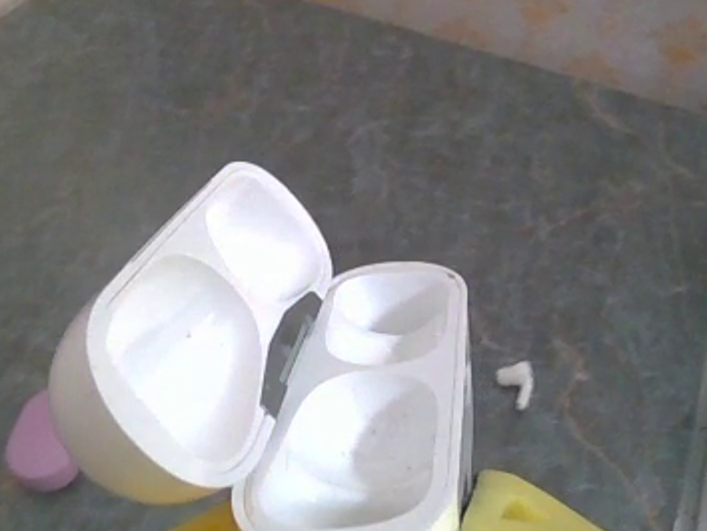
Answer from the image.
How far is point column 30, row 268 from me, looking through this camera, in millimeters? 557 mm.
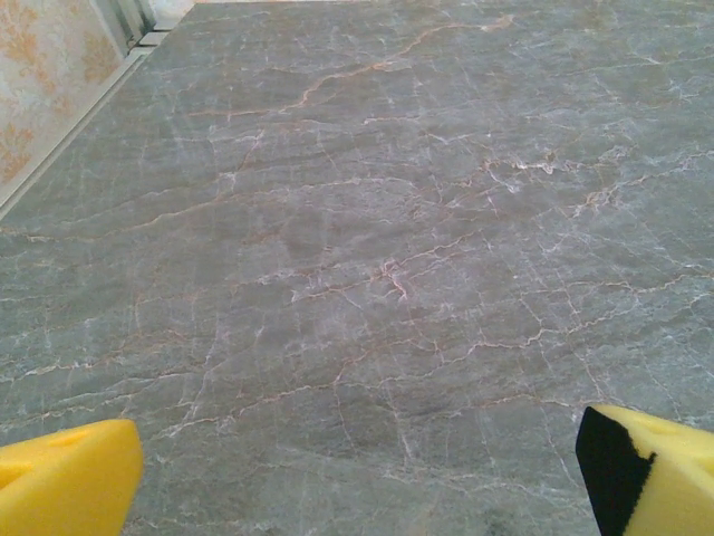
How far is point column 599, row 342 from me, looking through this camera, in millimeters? 171 mm.
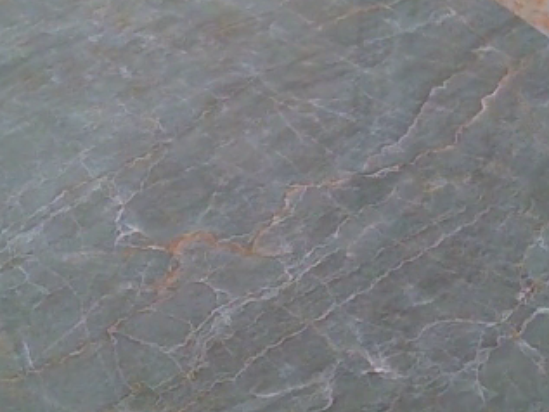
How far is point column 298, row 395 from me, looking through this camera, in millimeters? 193 mm.
